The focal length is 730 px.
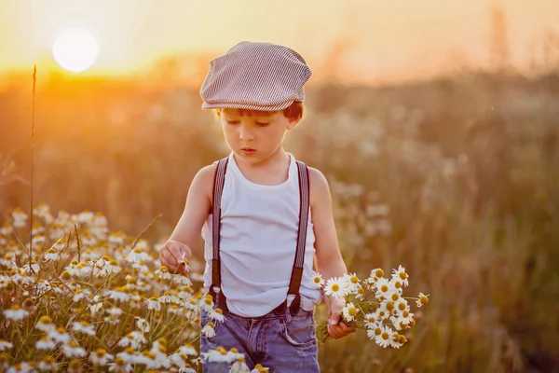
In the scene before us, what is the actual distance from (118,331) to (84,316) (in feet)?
0.76

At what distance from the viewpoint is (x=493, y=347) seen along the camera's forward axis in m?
4.30

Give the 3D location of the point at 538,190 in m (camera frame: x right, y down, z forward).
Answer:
(2.12, 0.03, 5.94)

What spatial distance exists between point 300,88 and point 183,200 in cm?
320

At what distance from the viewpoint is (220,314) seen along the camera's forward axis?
89.8 inches

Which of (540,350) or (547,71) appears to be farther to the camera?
(547,71)

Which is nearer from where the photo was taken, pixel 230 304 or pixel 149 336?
pixel 149 336

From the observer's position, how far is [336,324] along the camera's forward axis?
2439mm

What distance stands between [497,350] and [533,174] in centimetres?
245

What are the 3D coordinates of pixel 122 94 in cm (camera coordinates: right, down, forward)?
(-176, -103, 814)

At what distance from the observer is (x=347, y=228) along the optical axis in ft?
16.2

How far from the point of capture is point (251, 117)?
8.27ft

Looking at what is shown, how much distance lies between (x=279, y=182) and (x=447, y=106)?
8251mm

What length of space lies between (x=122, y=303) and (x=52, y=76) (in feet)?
14.0

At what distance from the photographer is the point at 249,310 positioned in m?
2.56

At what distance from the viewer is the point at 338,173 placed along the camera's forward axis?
21.3ft

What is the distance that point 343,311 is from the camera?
2.32 meters

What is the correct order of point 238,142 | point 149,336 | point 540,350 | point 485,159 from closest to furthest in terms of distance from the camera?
point 149,336, point 238,142, point 540,350, point 485,159

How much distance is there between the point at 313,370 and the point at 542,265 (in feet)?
9.86

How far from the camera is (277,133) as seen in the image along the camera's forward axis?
8.48ft

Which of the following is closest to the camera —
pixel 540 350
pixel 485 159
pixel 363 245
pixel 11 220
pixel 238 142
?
pixel 238 142

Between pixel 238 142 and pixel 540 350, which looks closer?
pixel 238 142

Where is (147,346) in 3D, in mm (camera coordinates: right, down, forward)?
(-408, 494, 2244)
